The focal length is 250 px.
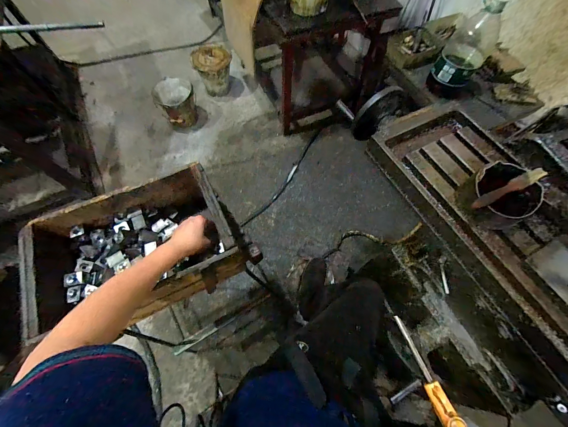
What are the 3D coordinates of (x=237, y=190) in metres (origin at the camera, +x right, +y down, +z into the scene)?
(-0.279, -0.136, 1.501)

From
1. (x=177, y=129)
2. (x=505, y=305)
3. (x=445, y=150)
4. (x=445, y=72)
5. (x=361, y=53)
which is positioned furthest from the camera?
(x=361, y=53)

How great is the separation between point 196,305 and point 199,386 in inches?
13.07

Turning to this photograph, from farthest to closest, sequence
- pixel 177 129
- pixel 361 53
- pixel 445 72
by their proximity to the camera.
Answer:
pixel 361 53 → pixel 177 129 → pixel 445 72

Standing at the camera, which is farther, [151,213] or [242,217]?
[242,217]

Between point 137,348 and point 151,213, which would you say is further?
point 137,348

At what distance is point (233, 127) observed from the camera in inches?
67.90

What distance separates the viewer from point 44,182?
5.036ft

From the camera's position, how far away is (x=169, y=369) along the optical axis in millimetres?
1103

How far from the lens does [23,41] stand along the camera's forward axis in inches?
60.51

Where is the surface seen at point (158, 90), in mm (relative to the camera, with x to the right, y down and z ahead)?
(-814, -793, 1629)

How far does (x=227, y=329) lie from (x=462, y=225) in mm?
1059

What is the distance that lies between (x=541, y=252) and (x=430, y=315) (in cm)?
23.3

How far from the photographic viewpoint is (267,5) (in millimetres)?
1164

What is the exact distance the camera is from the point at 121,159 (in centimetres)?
162.6

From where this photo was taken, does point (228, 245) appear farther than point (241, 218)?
No

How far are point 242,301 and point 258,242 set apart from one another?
30.7cm

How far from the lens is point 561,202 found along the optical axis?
0.422m

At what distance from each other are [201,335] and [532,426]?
4.928 feet

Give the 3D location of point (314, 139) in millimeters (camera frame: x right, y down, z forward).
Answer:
(204, -488, 1664)

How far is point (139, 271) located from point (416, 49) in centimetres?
158.9

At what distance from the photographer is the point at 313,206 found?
4.792ft

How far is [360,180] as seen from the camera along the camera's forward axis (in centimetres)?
153.1
